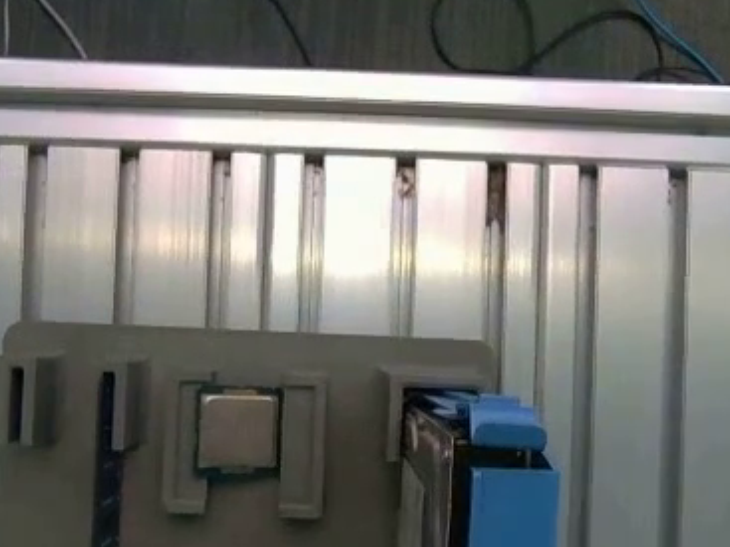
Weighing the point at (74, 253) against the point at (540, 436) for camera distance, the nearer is the point at (540, 436).
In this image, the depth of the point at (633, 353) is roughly 34 centimetres.
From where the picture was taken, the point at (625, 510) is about 34 centimetres away.
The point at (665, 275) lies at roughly 35 centimetres from the camera.
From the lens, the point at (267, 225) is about 35 centimetres away.
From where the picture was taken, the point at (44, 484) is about 32 centimetres away.
